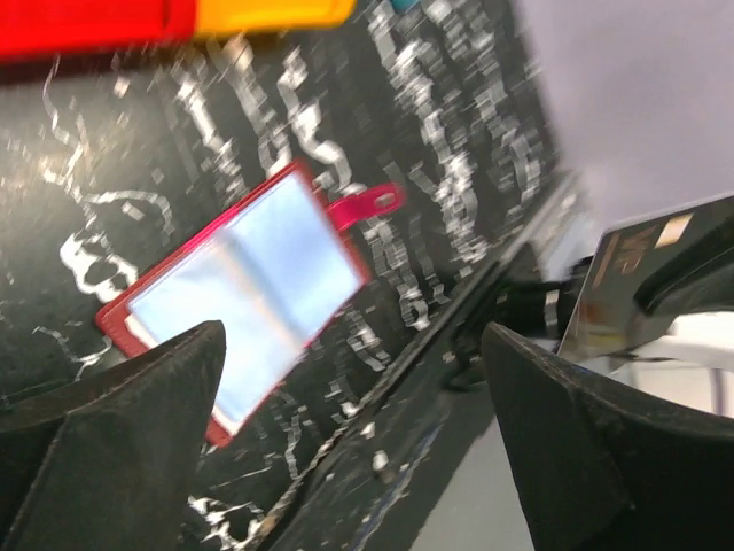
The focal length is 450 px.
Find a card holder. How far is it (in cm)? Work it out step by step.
Position in the image: (271, 270)
Opposite edges: (213, 220), (320, 331)
Apparent span = √((320 - 213)² + (331 - 220)²) = 154 px
Real span ≈ 10.2 cm
Depth = focal length · real span / apparent span = 450 · 10.2 / 154 = 29.8 cm
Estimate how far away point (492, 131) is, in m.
0.50
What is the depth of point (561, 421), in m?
0.09
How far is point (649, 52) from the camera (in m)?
0.52
